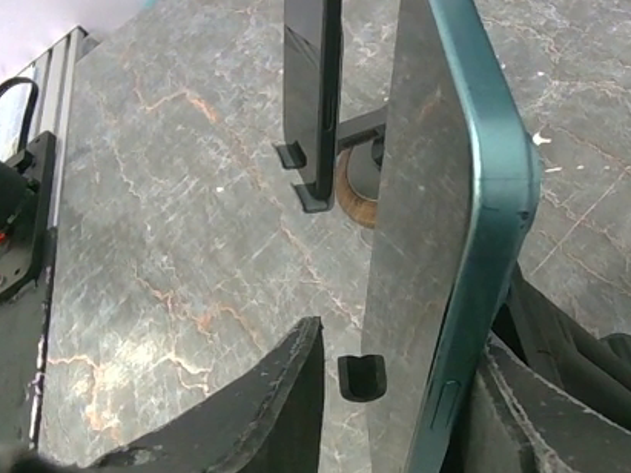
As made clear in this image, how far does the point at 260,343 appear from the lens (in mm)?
362

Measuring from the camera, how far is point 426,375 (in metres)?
0.112

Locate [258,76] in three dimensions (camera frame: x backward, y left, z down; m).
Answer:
(-0.521, 0.041, -0.123)

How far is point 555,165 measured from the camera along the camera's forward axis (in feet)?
1.007

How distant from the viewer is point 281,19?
55.2 centimetres

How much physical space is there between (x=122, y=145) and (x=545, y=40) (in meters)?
0.375

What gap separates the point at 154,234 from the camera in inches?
19.04

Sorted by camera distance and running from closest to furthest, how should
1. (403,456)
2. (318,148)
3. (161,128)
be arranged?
1. (403,456)
2. (318,148)
3. (161,128)

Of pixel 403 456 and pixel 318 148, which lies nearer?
pixel 403 456

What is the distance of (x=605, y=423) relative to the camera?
8.2 centimetres

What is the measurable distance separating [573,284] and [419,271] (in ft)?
0.576

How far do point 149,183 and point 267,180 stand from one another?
0.130 metres

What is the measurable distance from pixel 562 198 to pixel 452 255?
0.730ft

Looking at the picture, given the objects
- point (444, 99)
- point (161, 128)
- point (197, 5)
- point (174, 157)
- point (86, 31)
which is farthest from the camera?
point (86, 31)

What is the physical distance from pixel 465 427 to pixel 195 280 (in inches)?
12.71

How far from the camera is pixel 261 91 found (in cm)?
50.5

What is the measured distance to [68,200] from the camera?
0.593 m

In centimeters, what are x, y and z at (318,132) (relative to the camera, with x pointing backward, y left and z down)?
(-30.9, -0.3, -4.8)

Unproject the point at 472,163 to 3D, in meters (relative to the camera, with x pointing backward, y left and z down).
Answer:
(-0.085, -0.021, -0.010)

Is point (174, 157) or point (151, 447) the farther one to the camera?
point (174, 157)

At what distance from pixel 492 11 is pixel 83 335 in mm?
340

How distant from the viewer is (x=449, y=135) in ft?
0.322

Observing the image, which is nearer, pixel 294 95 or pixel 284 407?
pixel 284 407
